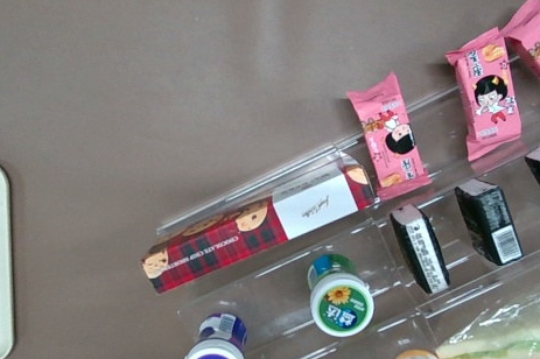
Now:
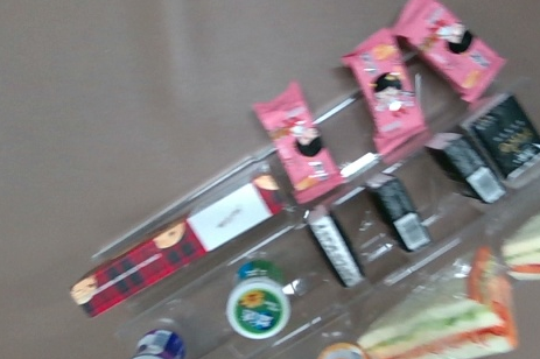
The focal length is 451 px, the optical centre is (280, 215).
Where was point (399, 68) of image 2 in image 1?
[505, 71]
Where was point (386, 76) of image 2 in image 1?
[492, 79]
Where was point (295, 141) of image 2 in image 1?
[387, 136]
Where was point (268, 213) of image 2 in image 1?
[356, 208]
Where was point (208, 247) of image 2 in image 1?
[289, 235]
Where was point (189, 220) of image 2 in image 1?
[274, 206]
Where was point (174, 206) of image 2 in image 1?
[247, 187]
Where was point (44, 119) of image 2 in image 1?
[124, 83]
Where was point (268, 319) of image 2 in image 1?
[352, 318]
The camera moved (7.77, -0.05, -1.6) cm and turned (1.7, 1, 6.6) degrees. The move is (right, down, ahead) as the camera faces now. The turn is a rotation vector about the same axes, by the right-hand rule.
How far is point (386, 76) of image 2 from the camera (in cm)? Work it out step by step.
Same point in image 1: (492, 79)
Lens distortion: small
Without the rotation = (492, 79) rotated by (-1.7, -1, -6.6) degrees = (465, 72)
Parallax in x = 465 - 386 = 79 px
Pixels from centre = 465 - 280 = 185 px
Depth = (focal length * move right - pixels from centre * move ahead) / parallax = (451 * 7.77 - 185 * (-1.6)) / 79 = (3504.27 - (-296)) / 79 = 3800.27 / 79 = 48.1 cm
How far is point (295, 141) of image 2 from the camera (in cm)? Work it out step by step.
Same point in image 1: (387, 136)
Lens distortion: small
Without the rotation = (387, 136) rotated by (-1.7, -1, -6.6) degrees = (369, 139)
Parallax in x = 369 - 295 = 74 px
Pixels from centre = 369 - 280 = 89 px
Depth = (focal length * move right - pixels from centre * move ahead) / parallax = (451 * 7.77 - 89 * (-1.6)) / 74 = (3504.27 - (-142.4)) / 74 = 3646.67 / 74 = 49.3 cm
